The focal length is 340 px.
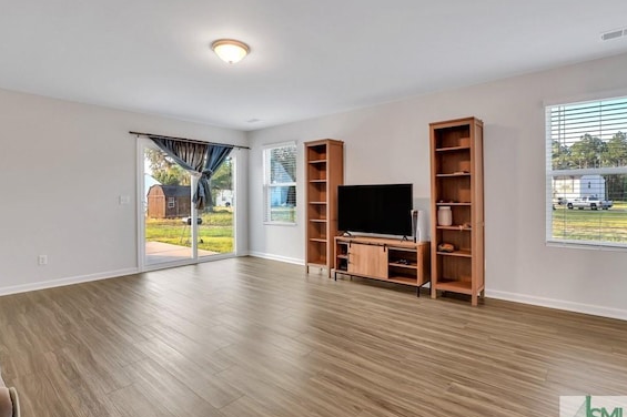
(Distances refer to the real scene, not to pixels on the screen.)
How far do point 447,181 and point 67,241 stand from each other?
5.35 meters

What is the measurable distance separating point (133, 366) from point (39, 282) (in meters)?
3.23

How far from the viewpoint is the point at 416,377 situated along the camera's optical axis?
7.71ft

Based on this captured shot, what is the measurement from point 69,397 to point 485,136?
4621 millimetres

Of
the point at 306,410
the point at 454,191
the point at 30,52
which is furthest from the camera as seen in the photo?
the point at 454,191

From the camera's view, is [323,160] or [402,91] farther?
[323,160]

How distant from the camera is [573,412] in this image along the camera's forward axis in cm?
197

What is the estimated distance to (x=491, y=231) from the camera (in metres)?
4.13

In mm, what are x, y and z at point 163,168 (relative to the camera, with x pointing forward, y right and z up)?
(6011, -2609, 709)

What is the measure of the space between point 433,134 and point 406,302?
206cm

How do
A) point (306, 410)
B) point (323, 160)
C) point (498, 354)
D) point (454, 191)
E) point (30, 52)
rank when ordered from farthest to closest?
point (323, 160) → point (454, 191) → point (30, 52) → point (498, 354) → point (306, 410)

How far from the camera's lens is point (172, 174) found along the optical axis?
6.13 metres

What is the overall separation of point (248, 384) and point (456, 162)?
139 inches

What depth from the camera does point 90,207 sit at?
5.17 m

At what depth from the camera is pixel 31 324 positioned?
11.1 feet

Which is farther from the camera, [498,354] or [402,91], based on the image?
[402,91]

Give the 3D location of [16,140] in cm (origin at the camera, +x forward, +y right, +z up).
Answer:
(451, -387, 89)

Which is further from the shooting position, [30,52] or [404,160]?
[404,160]

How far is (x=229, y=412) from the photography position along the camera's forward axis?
201 centimetres

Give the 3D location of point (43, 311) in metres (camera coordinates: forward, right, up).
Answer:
(3.79, -2.94, -1.12)

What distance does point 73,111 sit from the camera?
16.3 ft

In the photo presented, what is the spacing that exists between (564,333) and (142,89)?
5378 millimetres

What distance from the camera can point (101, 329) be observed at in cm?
325
